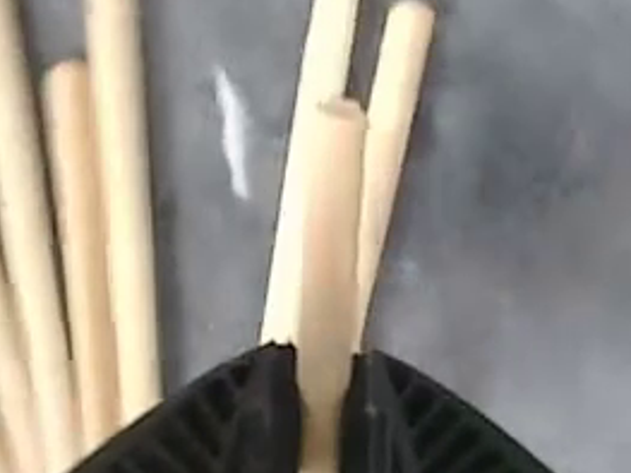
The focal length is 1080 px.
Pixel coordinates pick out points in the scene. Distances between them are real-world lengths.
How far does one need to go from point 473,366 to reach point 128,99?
60 millimetres

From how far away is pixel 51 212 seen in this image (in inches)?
5.78

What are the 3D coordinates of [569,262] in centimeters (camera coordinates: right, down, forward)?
(3.5, 0.4, 14.5)

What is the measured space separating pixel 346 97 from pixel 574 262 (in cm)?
3.9

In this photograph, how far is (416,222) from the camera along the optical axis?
14.5 centimetres

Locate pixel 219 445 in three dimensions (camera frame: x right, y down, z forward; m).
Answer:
(-0.010, 0.021, 0.113)

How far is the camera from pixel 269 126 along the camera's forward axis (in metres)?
0.141

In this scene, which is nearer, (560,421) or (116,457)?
(116,457)

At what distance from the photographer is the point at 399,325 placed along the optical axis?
15.1 centimetres

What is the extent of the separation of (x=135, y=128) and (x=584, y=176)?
58mm

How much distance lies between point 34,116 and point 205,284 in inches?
1.24

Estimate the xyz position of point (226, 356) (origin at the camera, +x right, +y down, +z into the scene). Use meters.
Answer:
(-0.012, 0.017, 0.155)

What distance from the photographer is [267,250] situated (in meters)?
0.148

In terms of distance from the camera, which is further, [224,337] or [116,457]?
[224,337]

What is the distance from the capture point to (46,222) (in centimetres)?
14.6

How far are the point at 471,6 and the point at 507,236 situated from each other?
0.104 feet

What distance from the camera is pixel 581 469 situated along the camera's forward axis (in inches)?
6.24

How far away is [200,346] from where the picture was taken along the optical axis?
155 millimetres

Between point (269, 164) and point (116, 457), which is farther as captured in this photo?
point (269, 164)

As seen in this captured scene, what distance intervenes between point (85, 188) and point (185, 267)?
0.69 inches

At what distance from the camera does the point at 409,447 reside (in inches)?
4.30
